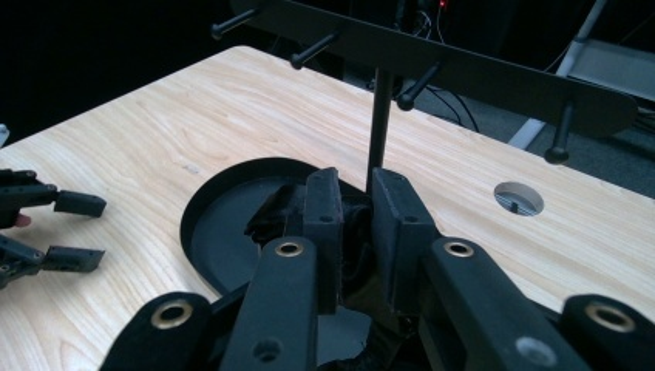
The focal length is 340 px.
Input: Find a peg bar and give the pixel.
Output: column 433, row 57
Input: What's the range from the camera to the surface at column 567, row 240?
Output: About 31.8 cm from the camera.
Input: The surface at column 40, row 170 is how far from the camera?
Output: The camera is 40.3 cm from the surface at column 40, row 170.
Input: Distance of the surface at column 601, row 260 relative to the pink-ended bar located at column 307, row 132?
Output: I can't spot any pink-ended bar.
